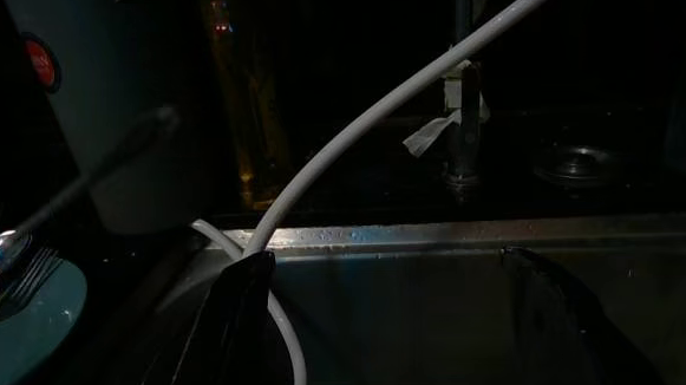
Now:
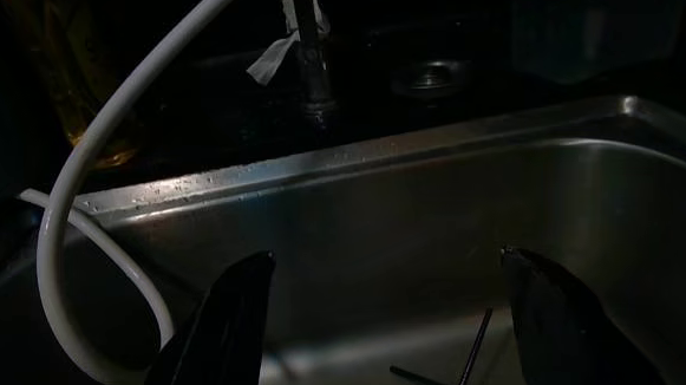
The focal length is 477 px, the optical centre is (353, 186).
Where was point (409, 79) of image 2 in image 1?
[552, 165]
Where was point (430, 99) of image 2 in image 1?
[573, 189]
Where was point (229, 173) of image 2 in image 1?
[370, 231]
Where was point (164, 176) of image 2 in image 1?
[314, 224]
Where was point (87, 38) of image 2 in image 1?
[270, 99]
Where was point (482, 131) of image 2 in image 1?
[626, 229]
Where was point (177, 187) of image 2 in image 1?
[322, 236]
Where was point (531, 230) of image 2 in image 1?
[667, 337]
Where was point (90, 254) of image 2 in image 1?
hidden
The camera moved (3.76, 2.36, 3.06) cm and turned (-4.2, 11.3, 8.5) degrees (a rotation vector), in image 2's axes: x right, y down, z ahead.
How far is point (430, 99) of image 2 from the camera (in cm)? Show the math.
Same point in image 1: (573, 189)
Lens distortion: small
Without the rotation = (573, 189) rotated by (4.2, -11.3, -8.5) degrees = (464, 131)
Parallax in x = 464 - 430 = 34 px
Pixels from centre = 464 - 353 = 111 px
Depth = (focal length * move right - pixels from centre * move ahead) / parallax = (477 * 3.76 - 111 * 3.06) / 34 = (1793.52 - 339.66) / 34 = 1453.86 / 34 = 42.8 cm
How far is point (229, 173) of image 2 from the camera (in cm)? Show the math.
Same point in image 1: (370, 231)
Lens distortion: small
Without the rotation = (370, 231) rotated by (4.2, -11.3, -8.5) degrees = (280, 200)
Parallax in x = 280 - 229 = 51 px
Pixels from centre = 280 - 353 = -73 px
Depth = (focal length * move right - pixels from centre * move ahead) / parallax = (477 * 3.76 - (-73) * 3.06) / 51 = (1793.52 - (-223.38)) / 51 = 2016.9 / 51 = 39.5 cm
